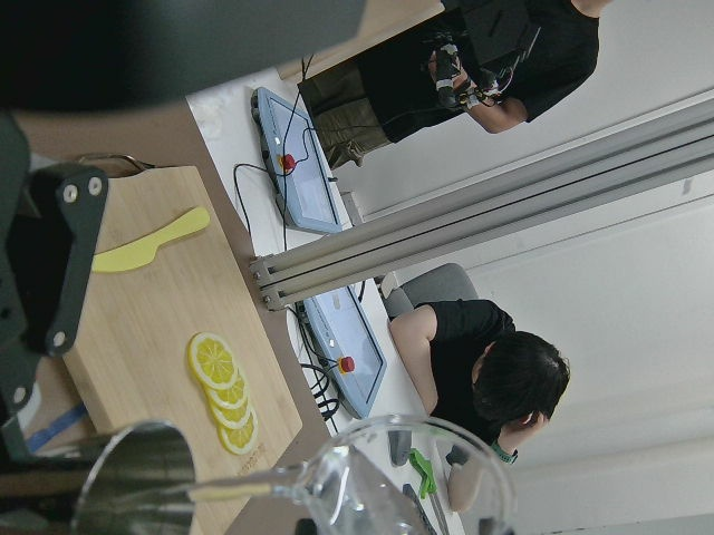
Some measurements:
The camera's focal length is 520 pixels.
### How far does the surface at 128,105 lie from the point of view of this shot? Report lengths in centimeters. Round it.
Roughly 7 cm

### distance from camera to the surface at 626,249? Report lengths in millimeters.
Roughly 2331 mm

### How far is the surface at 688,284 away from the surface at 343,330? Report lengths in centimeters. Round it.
Roughly 198 cm

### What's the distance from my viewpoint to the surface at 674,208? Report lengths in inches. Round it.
Roughly 88 in

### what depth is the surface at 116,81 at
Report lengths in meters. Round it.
Roughly 0.07 m

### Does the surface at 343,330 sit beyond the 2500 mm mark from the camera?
No

